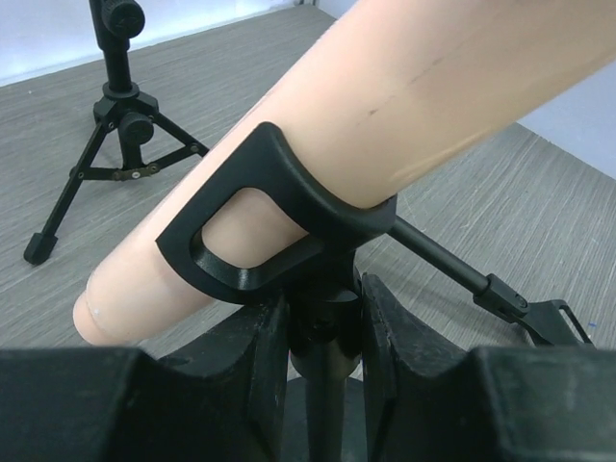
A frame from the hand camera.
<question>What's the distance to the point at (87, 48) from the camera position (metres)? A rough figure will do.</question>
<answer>0.48</answer>
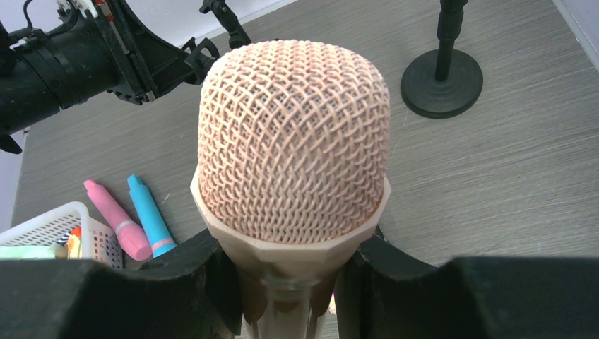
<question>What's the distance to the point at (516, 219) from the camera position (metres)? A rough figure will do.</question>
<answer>0.37</answer>
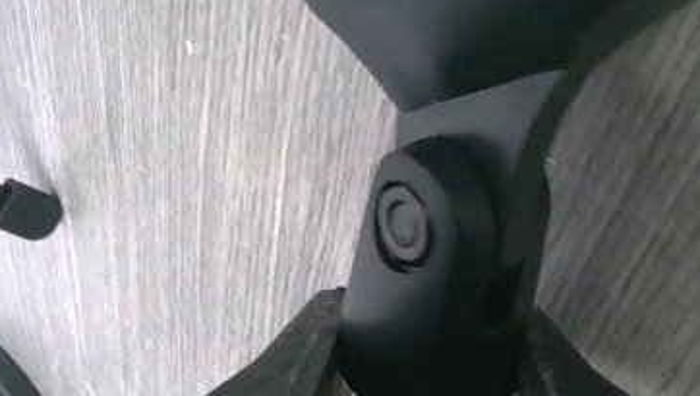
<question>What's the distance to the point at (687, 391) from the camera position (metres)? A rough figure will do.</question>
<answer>0.13</answer>
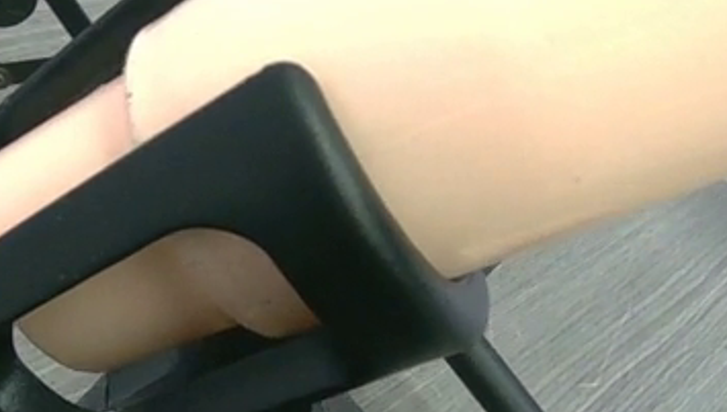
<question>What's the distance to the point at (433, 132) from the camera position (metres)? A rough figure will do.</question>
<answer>0.07</answer>
